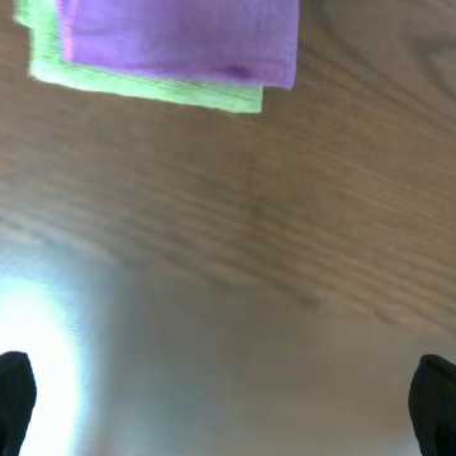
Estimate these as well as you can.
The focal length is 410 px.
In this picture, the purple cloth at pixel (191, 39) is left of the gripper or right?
Left
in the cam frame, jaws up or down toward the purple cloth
Up
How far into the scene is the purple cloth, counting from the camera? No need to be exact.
26 cm
